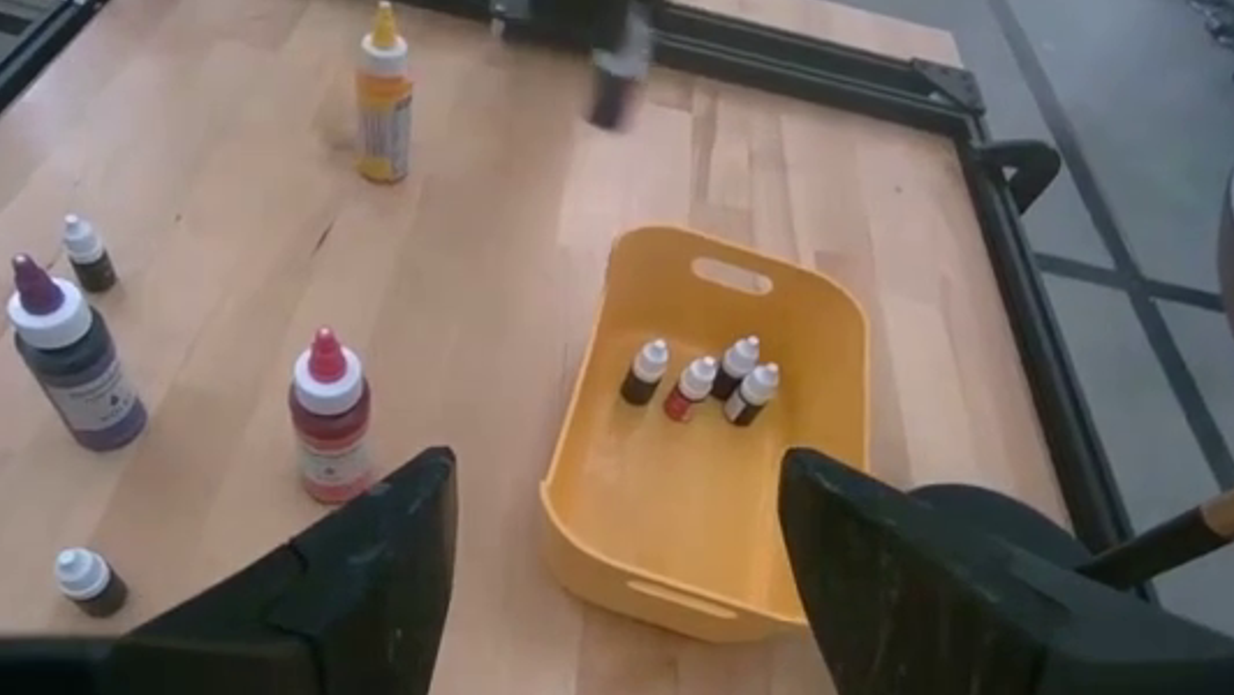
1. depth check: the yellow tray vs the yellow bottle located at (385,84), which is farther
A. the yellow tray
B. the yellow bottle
B
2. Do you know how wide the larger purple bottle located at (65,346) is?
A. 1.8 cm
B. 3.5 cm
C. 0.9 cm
B
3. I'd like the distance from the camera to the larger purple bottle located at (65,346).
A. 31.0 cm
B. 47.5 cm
A
